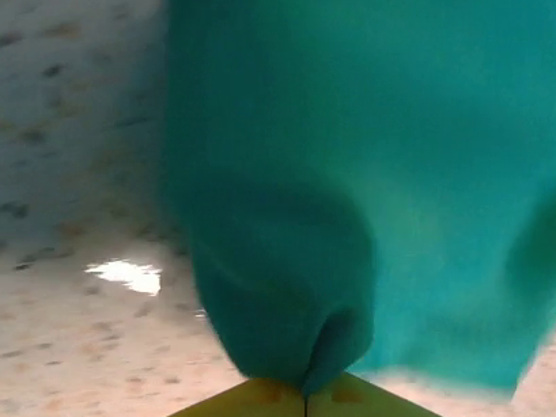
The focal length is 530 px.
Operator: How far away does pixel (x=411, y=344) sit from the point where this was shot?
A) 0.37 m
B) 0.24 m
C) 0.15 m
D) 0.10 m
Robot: C
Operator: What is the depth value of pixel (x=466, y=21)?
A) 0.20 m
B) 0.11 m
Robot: B
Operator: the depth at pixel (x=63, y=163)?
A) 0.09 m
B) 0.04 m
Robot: A
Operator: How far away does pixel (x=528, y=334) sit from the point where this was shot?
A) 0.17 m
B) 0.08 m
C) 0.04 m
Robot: A
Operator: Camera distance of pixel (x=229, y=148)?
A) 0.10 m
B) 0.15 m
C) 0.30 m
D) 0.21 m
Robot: A
